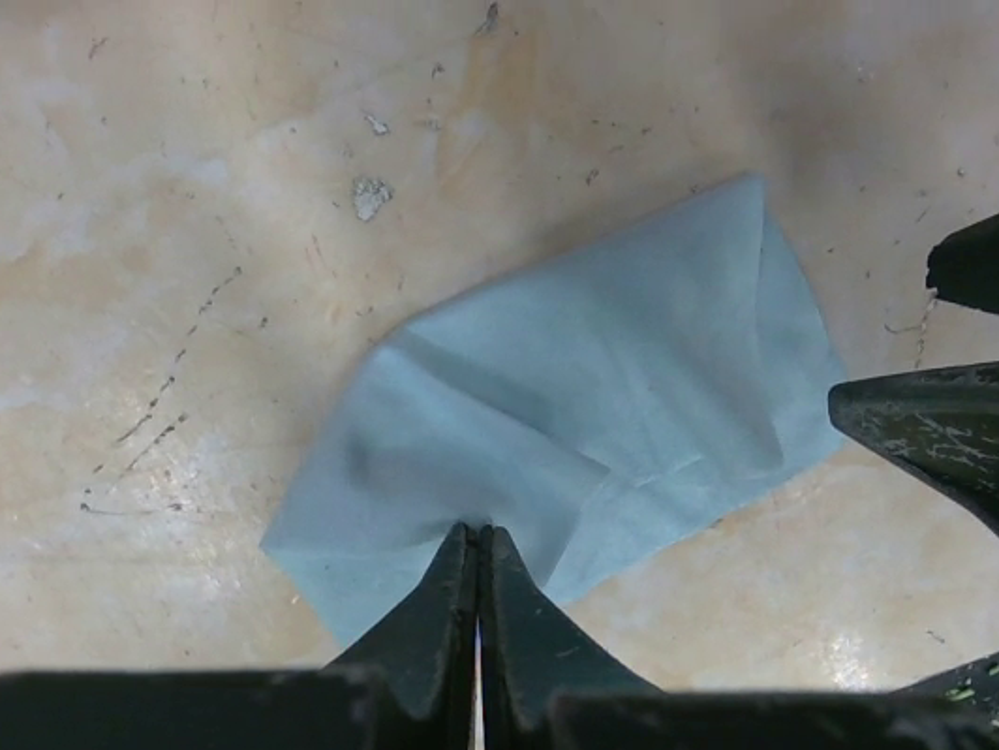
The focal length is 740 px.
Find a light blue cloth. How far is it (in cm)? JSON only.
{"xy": [620, 393], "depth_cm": 16.7}
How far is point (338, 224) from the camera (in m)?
0.158
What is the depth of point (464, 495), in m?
0.171
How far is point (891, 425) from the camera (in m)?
0.121
